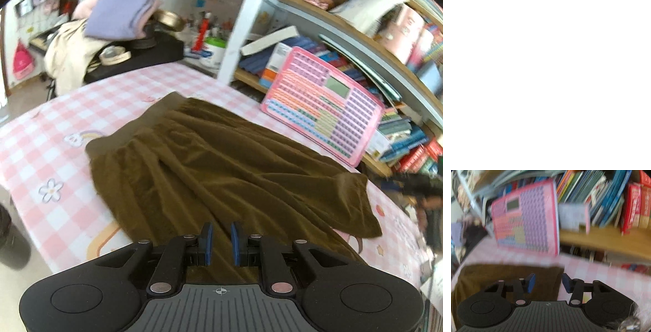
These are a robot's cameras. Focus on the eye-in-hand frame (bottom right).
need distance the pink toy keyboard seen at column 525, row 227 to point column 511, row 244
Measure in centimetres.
about 11.5 centimeters
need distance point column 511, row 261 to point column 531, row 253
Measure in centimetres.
about 7.3 centimeters
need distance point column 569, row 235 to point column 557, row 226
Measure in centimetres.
about 4.0 centimeters
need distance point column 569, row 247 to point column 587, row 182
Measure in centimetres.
about 18.8 centimeters
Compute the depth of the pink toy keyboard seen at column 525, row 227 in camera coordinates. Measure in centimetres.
about 29.8 centimeters
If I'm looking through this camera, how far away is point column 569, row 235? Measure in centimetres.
about 24.1 centimeters
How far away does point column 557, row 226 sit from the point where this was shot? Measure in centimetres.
about 23.9 centimeters
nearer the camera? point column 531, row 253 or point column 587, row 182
point column 587, row 182
